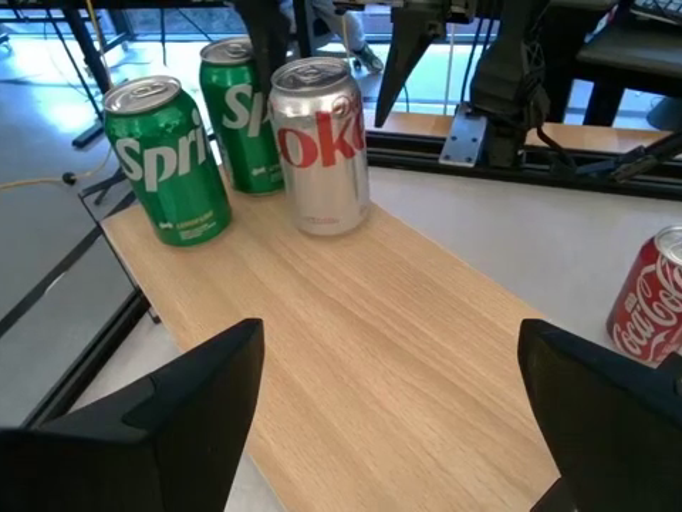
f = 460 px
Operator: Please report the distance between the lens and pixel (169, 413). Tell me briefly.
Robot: Seen from the camera, pixel (169, 413) lies at a depth of 2.5 inches.
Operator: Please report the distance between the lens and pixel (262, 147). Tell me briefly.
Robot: Seen from the camera, pixel (262, 147) lies at a depth of 14.5 inches.
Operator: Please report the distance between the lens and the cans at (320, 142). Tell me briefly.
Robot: Seen from the camera, the cans at (320, 142) lies at a depth of 12.2 inches.
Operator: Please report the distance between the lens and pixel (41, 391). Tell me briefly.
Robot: Seen from the camera, pixel (41, 391) lies at a depth of 55.5 inches.
